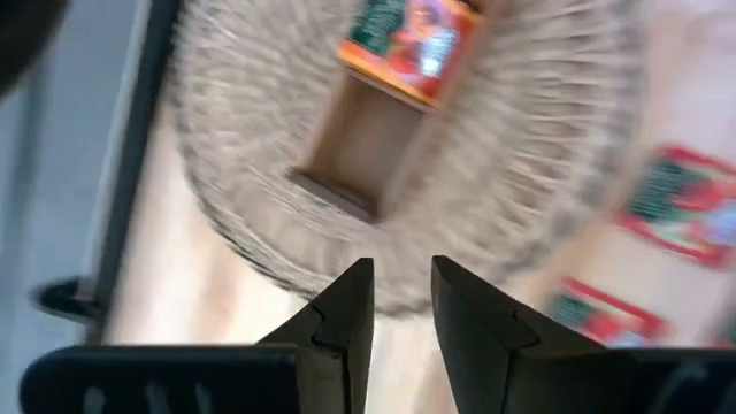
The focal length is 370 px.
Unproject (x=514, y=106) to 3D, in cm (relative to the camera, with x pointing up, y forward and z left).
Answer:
(7.6, 27.2, -10.6)

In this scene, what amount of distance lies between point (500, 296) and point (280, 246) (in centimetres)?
27.7

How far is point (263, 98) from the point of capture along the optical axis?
320 mm

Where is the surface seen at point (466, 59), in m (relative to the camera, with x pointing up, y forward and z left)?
(0.095, 0.233, -0.060)

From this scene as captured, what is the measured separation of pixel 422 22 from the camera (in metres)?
0.23

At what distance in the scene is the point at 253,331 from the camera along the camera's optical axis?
0.35 m

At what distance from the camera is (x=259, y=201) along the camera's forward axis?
33.2 cm

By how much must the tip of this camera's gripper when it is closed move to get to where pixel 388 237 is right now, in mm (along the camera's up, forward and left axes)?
(-3, 197, -5)

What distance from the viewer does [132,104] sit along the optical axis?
1.112 ft

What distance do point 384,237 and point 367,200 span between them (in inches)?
1.33

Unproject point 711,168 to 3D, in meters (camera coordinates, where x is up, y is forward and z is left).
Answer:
(0.028, 0.246, -0.228)

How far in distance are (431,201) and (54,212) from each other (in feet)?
1.32

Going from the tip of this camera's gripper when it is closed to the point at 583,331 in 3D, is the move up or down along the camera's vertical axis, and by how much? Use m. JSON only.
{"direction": "down", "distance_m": 0.072}

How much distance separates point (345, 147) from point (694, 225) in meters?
0.25

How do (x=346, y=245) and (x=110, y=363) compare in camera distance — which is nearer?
(x=110, y=363)

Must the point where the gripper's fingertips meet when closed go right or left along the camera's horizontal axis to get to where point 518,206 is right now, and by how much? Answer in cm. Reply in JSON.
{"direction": "right", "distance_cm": 10.1}

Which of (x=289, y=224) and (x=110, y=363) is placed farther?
(x=289, y=224)

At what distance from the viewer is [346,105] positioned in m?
0.27

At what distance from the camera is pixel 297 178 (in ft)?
0.82

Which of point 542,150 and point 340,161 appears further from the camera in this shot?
point 340,161

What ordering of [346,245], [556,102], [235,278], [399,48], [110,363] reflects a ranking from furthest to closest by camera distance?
[235,278] → [346,245] → [556,102] → [399,48] → [110,363]

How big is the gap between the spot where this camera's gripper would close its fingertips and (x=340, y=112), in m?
0.19

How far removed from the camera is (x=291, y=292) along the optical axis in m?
0.34

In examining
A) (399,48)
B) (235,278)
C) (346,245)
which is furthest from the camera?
(235,278)

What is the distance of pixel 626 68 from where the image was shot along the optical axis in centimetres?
25.1

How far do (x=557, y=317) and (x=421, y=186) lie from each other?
0.14 metres

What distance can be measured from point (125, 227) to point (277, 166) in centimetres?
18.1
